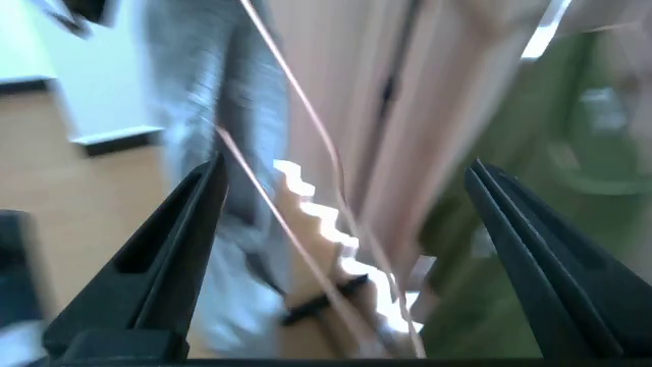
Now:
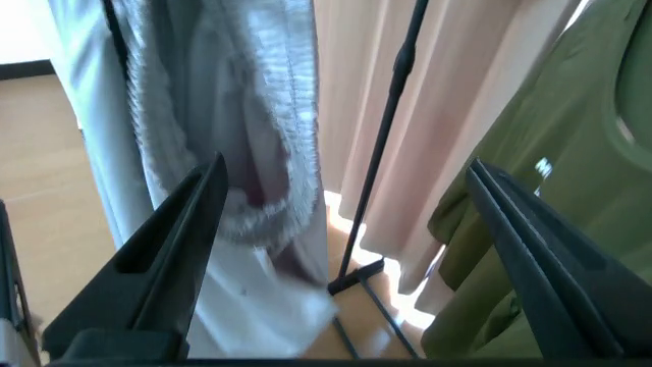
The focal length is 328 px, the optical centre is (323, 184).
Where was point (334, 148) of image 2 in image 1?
[327, 165]
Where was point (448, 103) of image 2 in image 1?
[431, 125]
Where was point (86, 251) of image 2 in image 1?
[84, 265]
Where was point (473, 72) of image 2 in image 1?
[452, 99]
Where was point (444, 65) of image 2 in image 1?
[427, 92]
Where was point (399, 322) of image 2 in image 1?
[390, 331]
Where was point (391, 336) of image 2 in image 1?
[382, 345]
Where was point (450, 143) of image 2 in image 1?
[434, 161]
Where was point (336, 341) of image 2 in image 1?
[329, 350]
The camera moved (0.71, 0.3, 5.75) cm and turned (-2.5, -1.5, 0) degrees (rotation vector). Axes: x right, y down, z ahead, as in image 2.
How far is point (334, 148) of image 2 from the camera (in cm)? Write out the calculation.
In image 1: (327, 165)
Lens distortion: small
Corrected for the turn = (327, 165) rotated by (2.5, 1.5, 0) degrees = (336, 151)
Shift in y = 151 − 148 = 3 px, too small to triangulate
Depth ≈ 114.1 cm
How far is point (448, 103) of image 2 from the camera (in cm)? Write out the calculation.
In image 1: (431, 125)
Lens distortion: small
Corrected for the turn = (431, 125) rotated by (2.5, 1.5, 0) degrees = (442, 109)
Shift in x = 442 − 448 = -6 px, too small to triangulate
Depth ≈ 71.2 cm
